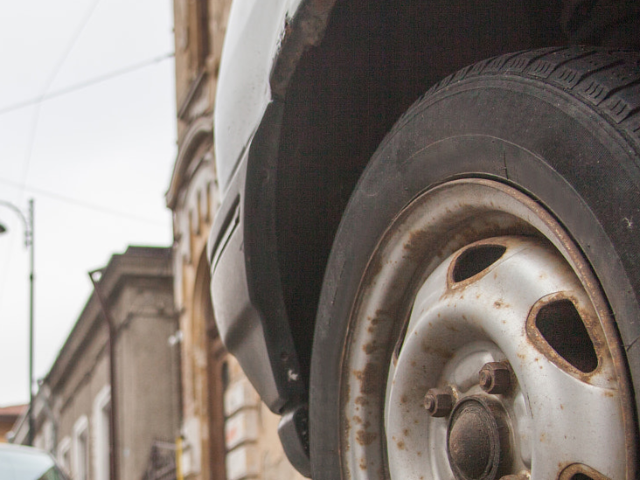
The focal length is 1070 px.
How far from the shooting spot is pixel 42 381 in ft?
88.0

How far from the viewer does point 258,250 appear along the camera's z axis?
2258 mm

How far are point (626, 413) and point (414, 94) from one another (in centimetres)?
91

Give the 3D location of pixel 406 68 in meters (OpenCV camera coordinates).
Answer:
(0.16, -0.33, 2.18)

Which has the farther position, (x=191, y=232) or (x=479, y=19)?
(x=191, y=232)

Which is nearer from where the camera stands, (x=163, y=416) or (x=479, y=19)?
(x=479, y=19)

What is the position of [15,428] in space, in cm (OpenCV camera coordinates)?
(-993, 617, 3380)

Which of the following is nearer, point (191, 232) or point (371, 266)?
point (371, 266)

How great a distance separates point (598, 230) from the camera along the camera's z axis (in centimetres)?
152

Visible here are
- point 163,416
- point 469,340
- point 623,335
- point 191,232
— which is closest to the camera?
point 623,335

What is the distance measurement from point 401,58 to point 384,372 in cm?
61

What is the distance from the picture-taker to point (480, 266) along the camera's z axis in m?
1.87

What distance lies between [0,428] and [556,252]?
126 ft

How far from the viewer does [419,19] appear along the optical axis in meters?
2.11

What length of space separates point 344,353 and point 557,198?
23.6 inches

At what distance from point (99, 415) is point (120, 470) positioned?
2.89m

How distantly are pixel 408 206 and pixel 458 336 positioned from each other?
0.80 ft

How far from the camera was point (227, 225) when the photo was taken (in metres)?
2.40

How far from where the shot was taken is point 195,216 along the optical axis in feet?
41.8

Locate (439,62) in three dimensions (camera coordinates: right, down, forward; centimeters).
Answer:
(22, -33, 216)

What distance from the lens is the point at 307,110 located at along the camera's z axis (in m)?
2.16

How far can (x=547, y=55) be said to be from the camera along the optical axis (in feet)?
5.72

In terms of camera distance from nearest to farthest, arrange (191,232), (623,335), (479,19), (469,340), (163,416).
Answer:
(623,335), (469,340), (479,19), (191,232), (163,416)
